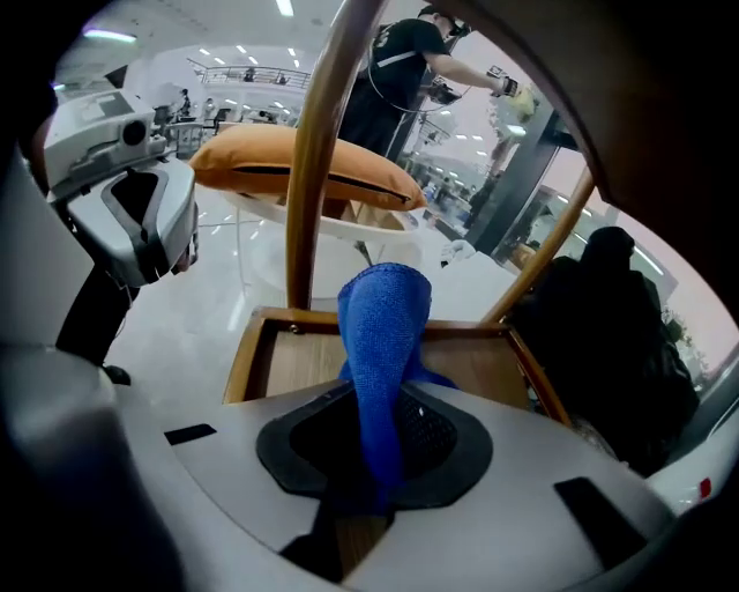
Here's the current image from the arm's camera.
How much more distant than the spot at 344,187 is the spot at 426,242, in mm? Approximately 250 mm.
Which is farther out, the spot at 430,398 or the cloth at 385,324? The cloth at 385,324.
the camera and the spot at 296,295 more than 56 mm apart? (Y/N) Y.
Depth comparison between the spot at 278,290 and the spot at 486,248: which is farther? The spot at 486,248.
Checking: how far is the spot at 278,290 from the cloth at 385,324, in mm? Approximately 469 mm.
